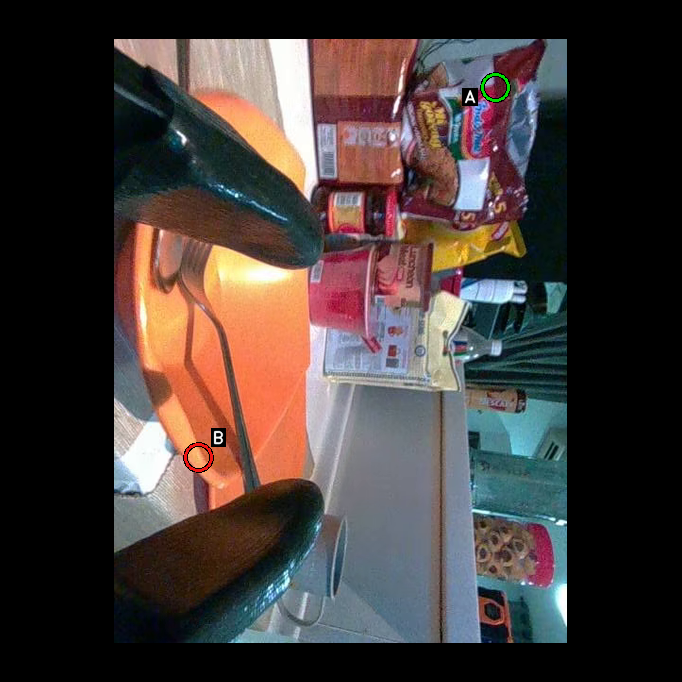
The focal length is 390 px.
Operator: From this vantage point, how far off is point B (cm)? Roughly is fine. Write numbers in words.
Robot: fifteen centimetres
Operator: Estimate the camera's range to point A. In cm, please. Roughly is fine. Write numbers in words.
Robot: forty-three centimetres
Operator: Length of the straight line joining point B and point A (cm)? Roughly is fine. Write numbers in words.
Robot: forty-nine centimetres
